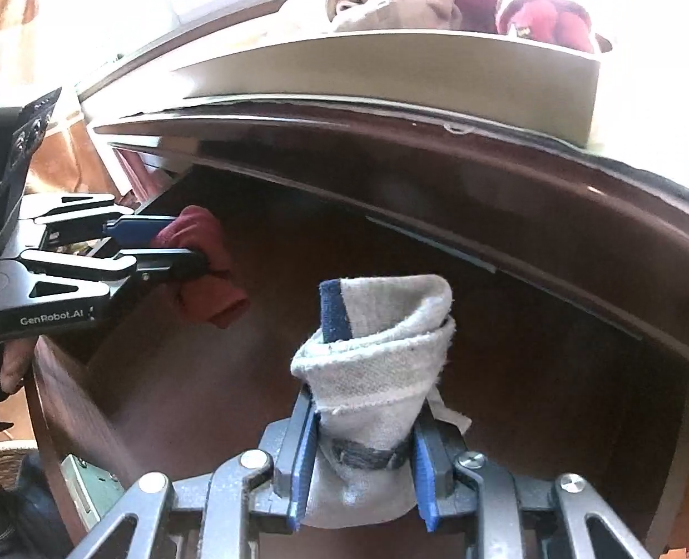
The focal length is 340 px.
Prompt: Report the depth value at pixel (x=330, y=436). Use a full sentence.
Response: In camera coordinates, pixel (x=330, y=436) has a depth of 8.9 cm.

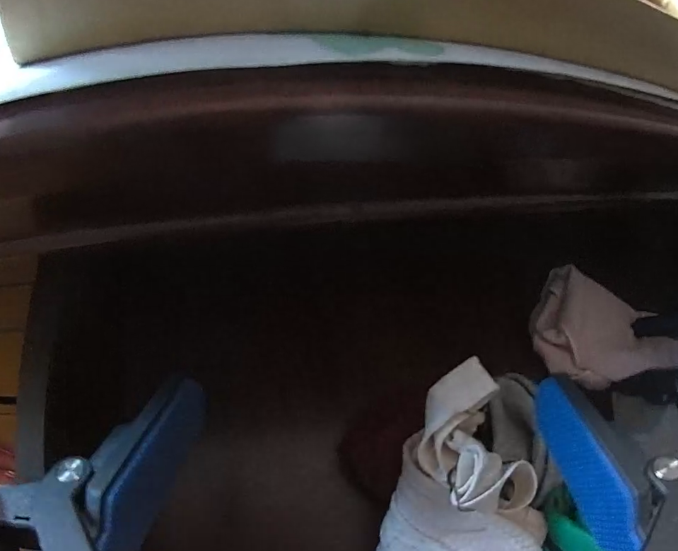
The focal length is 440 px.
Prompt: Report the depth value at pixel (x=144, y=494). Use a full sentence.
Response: In camera coordinates, pixel (x=144, y=494) has a depth of 6.9 cm.

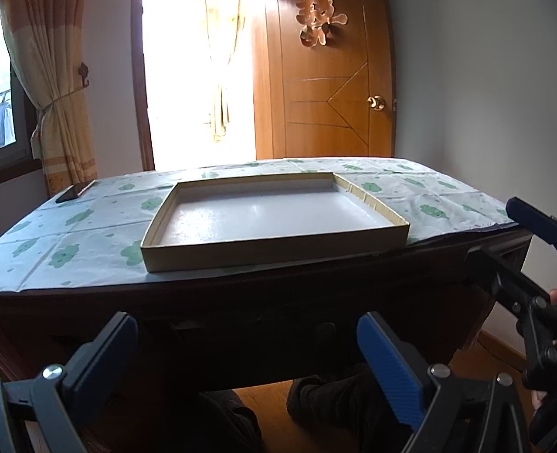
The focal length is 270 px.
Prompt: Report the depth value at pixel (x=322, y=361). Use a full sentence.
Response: In camera coordinates, pixel (x=322, y=361) has a depth of 27.1 cm.

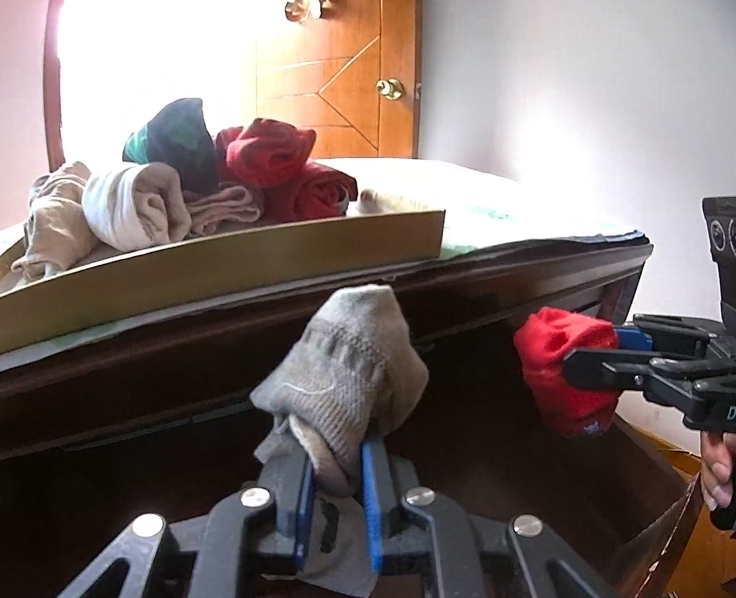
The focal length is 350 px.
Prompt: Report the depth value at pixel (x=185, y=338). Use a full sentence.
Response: In camera coordinates, pixel (x=185, y=338) has a depth of 11.2 cm.

